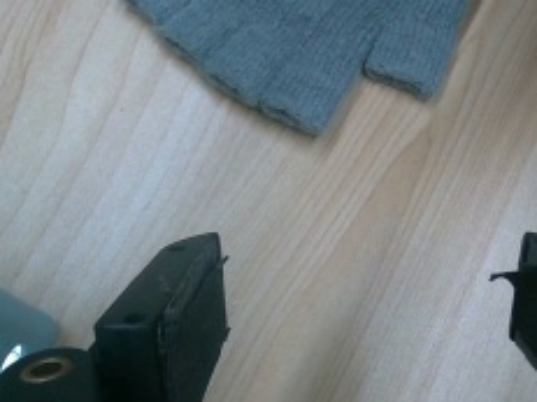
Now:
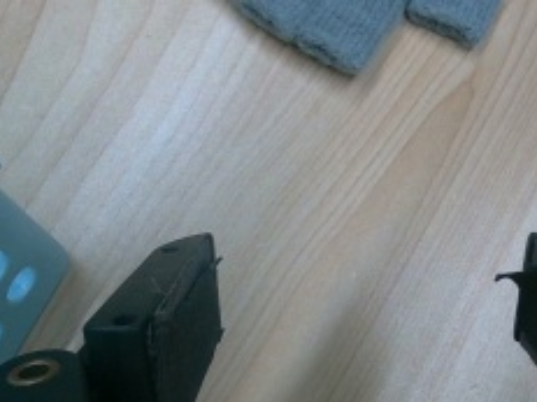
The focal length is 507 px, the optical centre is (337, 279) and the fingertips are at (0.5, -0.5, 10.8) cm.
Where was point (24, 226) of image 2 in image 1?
[12, 308]
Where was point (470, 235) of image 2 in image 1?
[434, 279]
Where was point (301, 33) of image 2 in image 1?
[264, 100]
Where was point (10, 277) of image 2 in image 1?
[2, 358]
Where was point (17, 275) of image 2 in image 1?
[8, 354]
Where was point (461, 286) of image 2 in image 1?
[427, 329]
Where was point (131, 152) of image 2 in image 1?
[111, 220]
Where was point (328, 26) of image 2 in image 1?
[290, 90]
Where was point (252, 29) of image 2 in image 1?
[219, 95]
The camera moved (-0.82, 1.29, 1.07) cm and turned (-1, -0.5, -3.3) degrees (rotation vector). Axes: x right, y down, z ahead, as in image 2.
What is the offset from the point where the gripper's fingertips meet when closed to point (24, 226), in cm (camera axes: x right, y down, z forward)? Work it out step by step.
In image 1: (12, 308)
Lens distortion: small
Without the rotation = (12, 308) rotated by (1, 0.5, 3.3) degrees = (18, 280)
Shift in y = 280 − 226 = 54 px
Pixels from centre = 280 − 279 = 1 px
Depth = (focal length × move down − pixels from centre × move ahead) / shift = (507 × 1.29 − 1 × 1.07) / 54 = (654.03 − 1.07) / 54 = 652.96 / 54 = 12.1 cm
Right of the camera = (x − centre x) × depth / focal length = (24 − 337) × 12.1 / 507 = -7.5 cm
Down from the camera = (y − centre y) × depth / focal length = (226 − 279) × 12.1 / 507 = -1.3 cm
Offset = (right, down, depth) − fingertips = (-7.5, -1.3, 12.1) − (0.5, -0.5, 10.8) = (-8.0, -0.8, 1.3) cm
Is that point where the fingertips would close? no
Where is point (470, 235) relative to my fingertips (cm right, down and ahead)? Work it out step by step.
In image 1: (434, 279)
Lens distortion: small
Without the rotation = (434, 279) rotated by (1, 0.5, 3.3) degrees = (439, 276)
Shift in y = 276 − 235 = 41 px
Pixels from centre = 276 − 279 = -3 px
Depth = (focal length × move down − pixels from centre × move ahead) / shift = (507 × 1.29 − (-3) × 1.07) / 41 = (654.03 − (-3.21)) / 41 = 657.24 / 41 = 16.0 cm
Right of the camera = (x − centre x) × depth / focal length = (470 − 337) × 16.0 / 507 = 4.2 cm
Down from the camera = (y − centre y) × depth / focal length = (235 − 279) × 16.0 / 507 = -1.4 cm
Offset = (right, down, depth) − fingertips = (4.2, -1.4, 16.0) − (0.5, -0.5, 10.8) = (3.7, -0.9, 5.2) cm
Is that point where the fingertips would close? no
